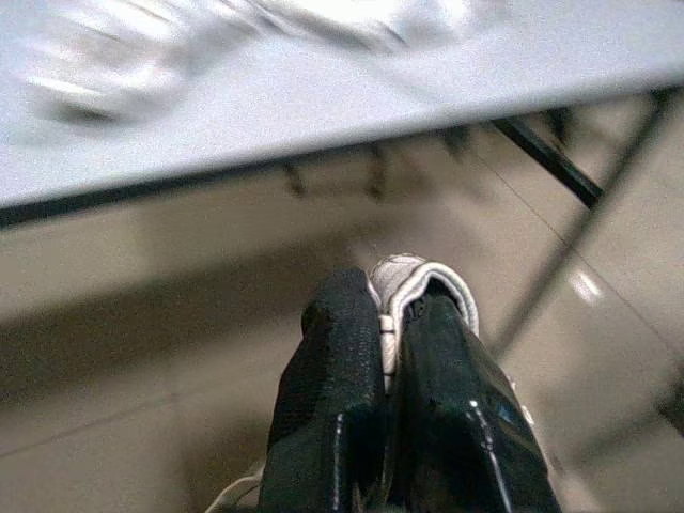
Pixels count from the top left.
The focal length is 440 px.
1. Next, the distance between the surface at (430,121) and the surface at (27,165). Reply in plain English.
The Euclidean distance from the surface at (430,121) to the surface at (27,165) measures 23.1 cm.
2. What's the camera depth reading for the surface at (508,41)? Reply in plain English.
The distance from the camera to the surface at (508,41) is 35.2 cm.
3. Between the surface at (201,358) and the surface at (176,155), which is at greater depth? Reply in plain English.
Depth comparison of the surface at (201,358) and the surface at (176,155): the farther is the surface at (201,358).
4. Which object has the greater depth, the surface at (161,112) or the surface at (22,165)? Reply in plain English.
Out of the surface at (161,112) and the surface at (22,165), the one further from the camera is the surface at (161,112).
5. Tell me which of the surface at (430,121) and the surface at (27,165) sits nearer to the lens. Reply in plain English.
Comparing how far the surface at (430,121) and the surface at (27,165) are from the camera, the nearer is the surface at (27,165).
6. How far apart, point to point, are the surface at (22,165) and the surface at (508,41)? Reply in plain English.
From the surface at (22,165) to the surface at (508,41) it is 35.1 cm.
